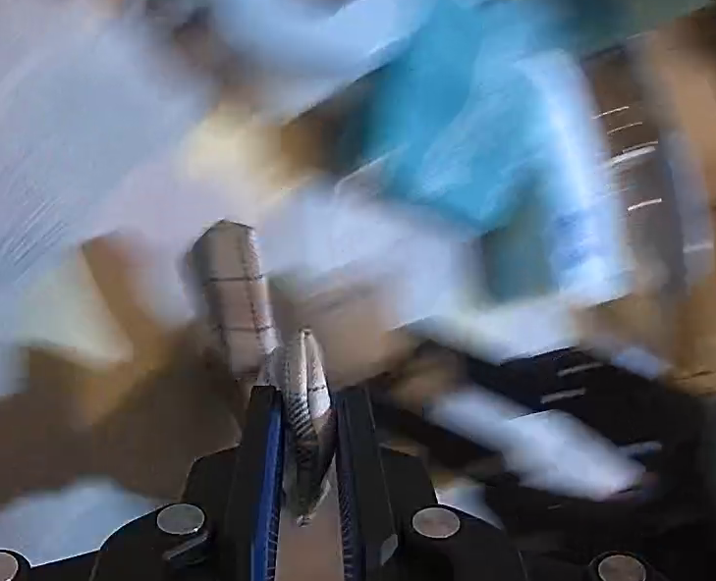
Which one is deeper in the image, the point at (216, 86) or the teal bag @ (468, 123)? Reply in plain English.
The teal bag @ (468, 123).
Work out how far the point at (190, 85) is from the camera's viewpoint. Report lengths in inches. Reply in plain English.
It's roughly 8 inches from the lens.
Give an estimate of the distance between the point at (190, 85) and the teal bag @ (468, 123). Report lengths in inches. Reply in plain English.
It comes to 4 inches.
nearer the camera? the point at (182, 307) or the point at (59, 336)
Reply in plain English.
The point at (59, 336) sits closer.
Need to know how much deeper the point at (152, 293) is than the point at (15, 174). Report lengths in inches. Reply in plain English.
Estimated 1 inch.
Distance from the point at (178, 172) to the point at (59, 336)? Report lengths in inches. Reply in plain English.
Roughly 3 inches in a straight line.
The point at (178, 172): more than 10 inches from the lens or not? Answer yes or no.
no
